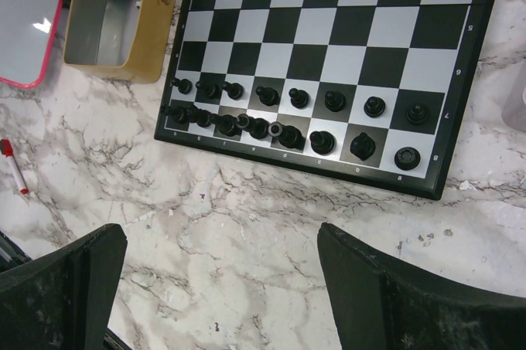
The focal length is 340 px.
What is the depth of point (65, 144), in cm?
47.6
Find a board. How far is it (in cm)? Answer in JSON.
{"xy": [387, 49], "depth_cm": 26.4}
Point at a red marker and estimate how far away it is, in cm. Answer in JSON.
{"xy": [5, 144], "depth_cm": 53.7}
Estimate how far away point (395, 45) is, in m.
0.261
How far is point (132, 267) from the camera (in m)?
0.407
